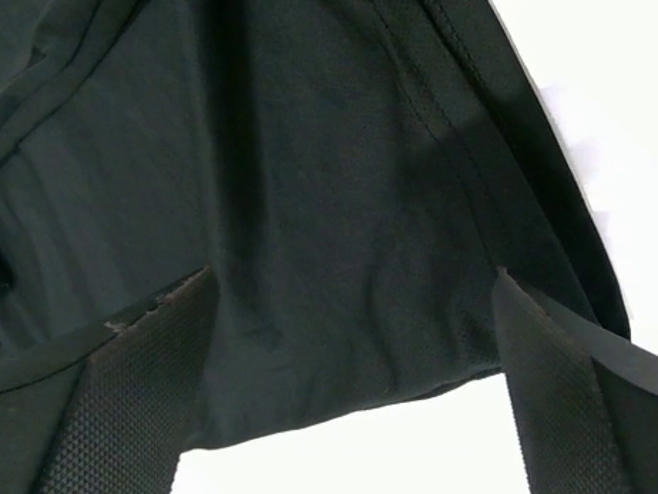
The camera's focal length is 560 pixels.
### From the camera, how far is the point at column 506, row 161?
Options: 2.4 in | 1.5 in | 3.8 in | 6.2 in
6.2 in

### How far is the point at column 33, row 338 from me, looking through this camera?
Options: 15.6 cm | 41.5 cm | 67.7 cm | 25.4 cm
41.5 cm

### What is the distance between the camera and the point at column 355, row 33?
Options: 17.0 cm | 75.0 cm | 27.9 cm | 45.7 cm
17.0 cm

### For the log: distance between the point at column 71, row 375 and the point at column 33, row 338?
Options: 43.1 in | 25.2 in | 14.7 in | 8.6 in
14.7 in

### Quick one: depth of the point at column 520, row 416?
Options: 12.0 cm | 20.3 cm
12.0 cm

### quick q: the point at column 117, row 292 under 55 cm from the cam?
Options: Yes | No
Yes

